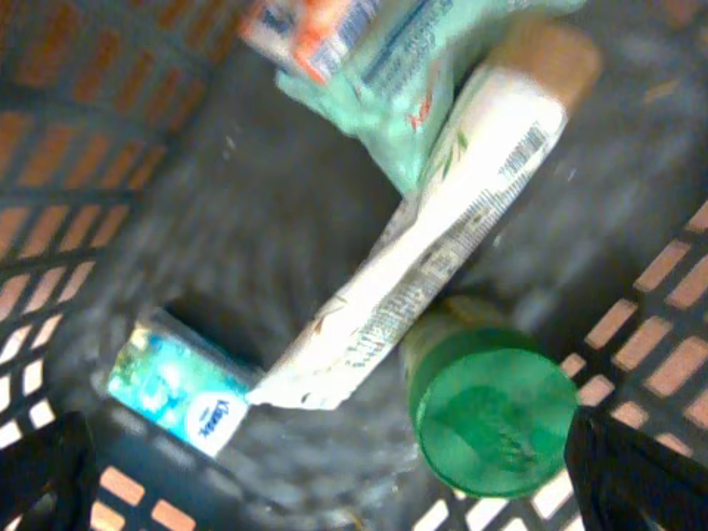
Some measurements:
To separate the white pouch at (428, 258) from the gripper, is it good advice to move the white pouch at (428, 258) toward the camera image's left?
no
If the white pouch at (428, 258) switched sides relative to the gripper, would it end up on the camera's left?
yes
